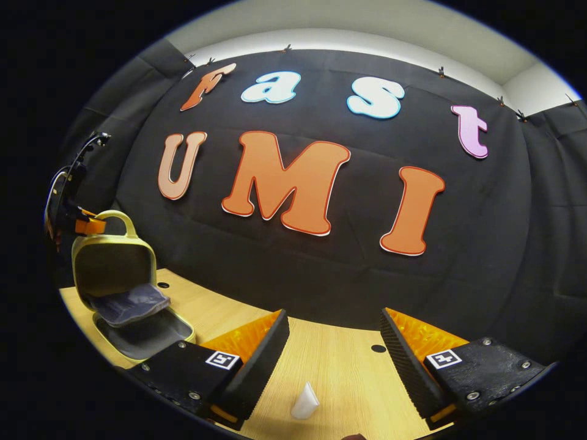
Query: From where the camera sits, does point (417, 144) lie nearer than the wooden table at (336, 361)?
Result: No
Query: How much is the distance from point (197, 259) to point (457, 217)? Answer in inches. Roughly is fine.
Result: About 38 in
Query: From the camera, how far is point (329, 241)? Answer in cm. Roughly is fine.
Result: About 57 cm
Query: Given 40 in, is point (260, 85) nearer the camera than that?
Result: Yes
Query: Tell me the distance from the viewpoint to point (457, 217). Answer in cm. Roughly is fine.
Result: About 48 cm
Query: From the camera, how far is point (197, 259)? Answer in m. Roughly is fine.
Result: About 0.69 m
